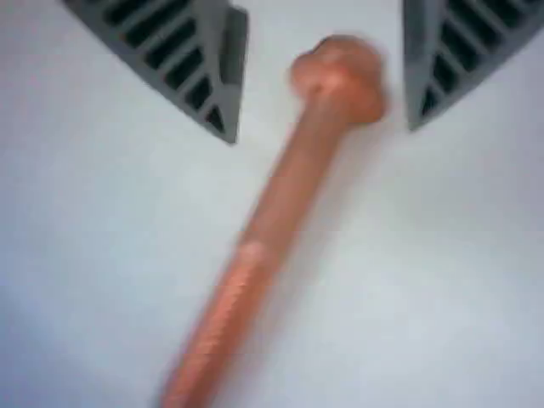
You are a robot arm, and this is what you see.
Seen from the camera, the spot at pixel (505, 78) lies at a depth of 145 mm.
